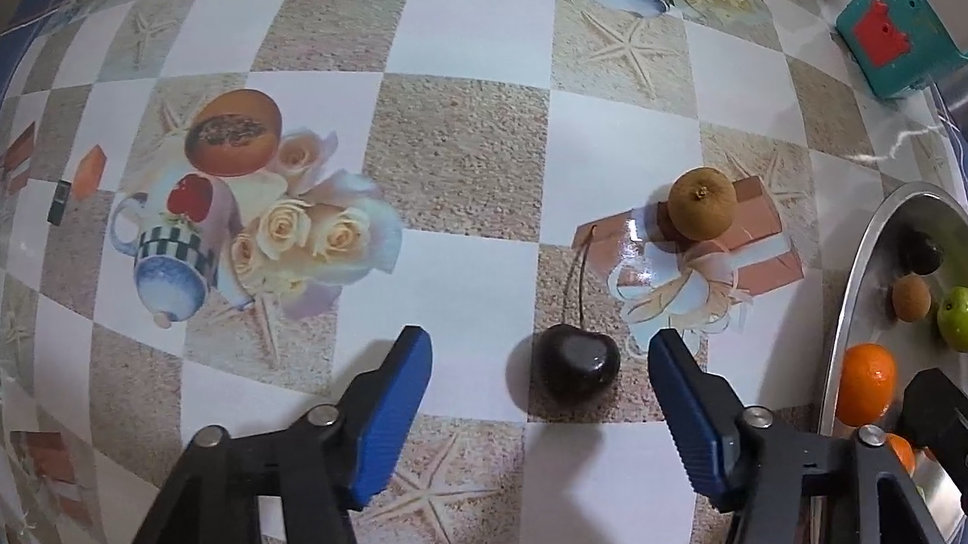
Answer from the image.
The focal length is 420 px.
Give me the width of the dark cherry, please. I need it in centimeters.
2.5 cm
I'm wondering how far the brown longan @ x=703, y=203 is from the steel bowl @ x=863, y=261. I need it in centimeters.
7.6 cm
